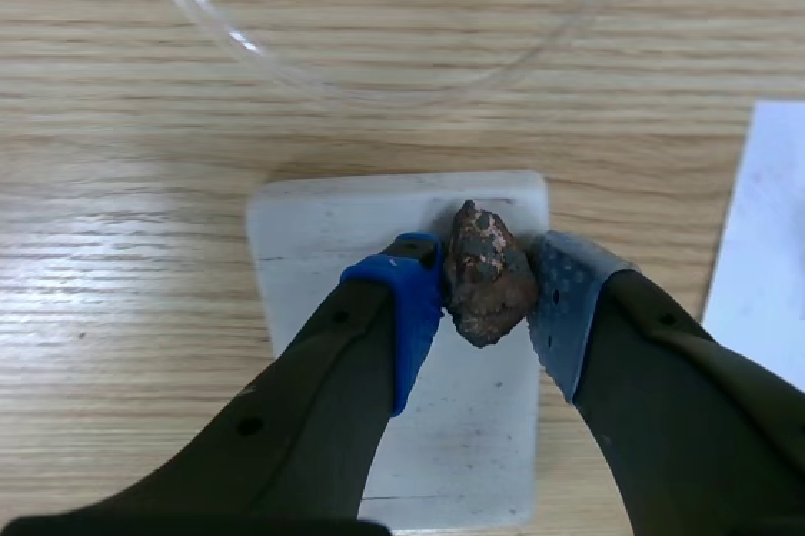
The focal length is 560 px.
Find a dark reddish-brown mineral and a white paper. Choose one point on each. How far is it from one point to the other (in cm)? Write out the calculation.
Dark reddish-brown mineral: at (492, 288), depth ≈ 12.3 cm
White paper: at (784, 308), depth ≈ 13.6 cm
Gap in the image plane ≈ 7.3 cm
Depth gap = 13.6 - 12.3 = 1.3 cm
Distance = √(gap in the image plane² + depth gap²) = √(7.3² + 1.3²) = 7.4 cm
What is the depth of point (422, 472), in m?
0.142
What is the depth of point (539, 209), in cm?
11.5
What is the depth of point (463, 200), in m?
0.114
